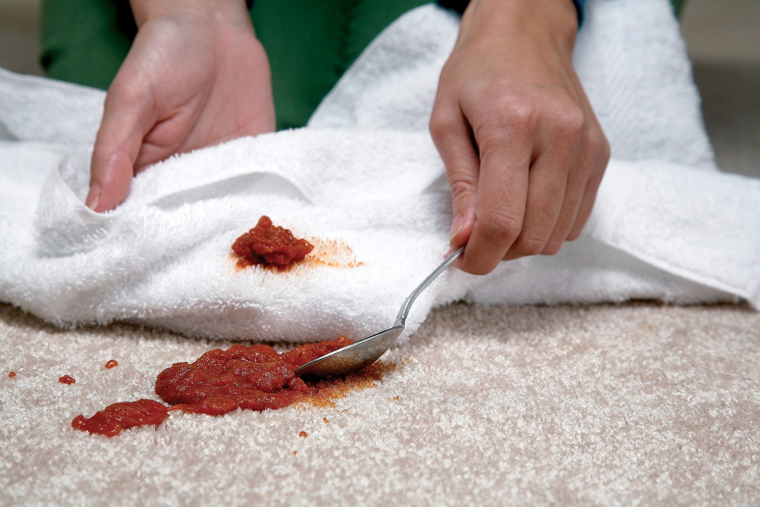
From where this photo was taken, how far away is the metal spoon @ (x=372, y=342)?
16 inches

